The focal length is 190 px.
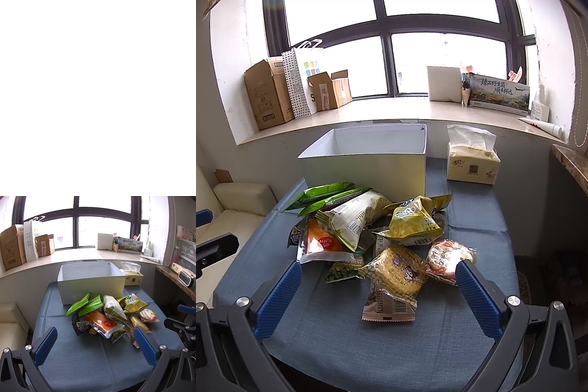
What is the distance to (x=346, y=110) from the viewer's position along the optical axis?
75.3 cm

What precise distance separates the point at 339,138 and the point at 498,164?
47.1 centimetres

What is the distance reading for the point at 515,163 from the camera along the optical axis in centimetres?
51.5

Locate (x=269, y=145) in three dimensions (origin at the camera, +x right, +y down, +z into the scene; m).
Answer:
(-0.535, -0.234, 0.672)

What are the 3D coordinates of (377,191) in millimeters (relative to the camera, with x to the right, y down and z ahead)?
(-31, -11, 406)

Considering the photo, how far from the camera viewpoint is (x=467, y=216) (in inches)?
14.34

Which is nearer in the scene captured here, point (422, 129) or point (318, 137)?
point (422, 129)

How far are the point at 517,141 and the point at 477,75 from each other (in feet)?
1.20

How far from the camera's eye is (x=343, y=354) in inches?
6.78

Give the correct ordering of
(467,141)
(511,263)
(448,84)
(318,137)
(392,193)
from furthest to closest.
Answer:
(448,84)
(318,137)
(467,141)
(392,193)
(511,263)

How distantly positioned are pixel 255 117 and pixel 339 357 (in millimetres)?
1157

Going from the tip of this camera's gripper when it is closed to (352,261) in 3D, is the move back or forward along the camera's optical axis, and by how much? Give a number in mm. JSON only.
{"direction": "forward", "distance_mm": 129}

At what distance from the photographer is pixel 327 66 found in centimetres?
90.5

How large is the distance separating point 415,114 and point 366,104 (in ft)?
1.17

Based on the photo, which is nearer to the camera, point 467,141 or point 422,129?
point 467,141

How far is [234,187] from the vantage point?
84.4 centimetres

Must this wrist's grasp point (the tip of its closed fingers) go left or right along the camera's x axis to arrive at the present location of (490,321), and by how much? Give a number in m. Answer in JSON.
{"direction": "right", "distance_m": 0.057}

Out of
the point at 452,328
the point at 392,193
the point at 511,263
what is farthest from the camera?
the point at 392,193

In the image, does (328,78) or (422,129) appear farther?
(328,78)

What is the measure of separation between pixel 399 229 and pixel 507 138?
466 mm

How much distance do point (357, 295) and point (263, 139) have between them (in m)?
0.78

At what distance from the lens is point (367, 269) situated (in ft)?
0.72

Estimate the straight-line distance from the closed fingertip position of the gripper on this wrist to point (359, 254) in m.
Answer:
0.16

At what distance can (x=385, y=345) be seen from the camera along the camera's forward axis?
0.18 meters

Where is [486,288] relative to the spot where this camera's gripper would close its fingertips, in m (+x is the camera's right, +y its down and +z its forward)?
(0.059, 0.000, -0.049)

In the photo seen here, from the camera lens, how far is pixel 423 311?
0.22 metres

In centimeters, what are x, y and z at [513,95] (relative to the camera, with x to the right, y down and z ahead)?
(55.2, -45.7, 61.0)
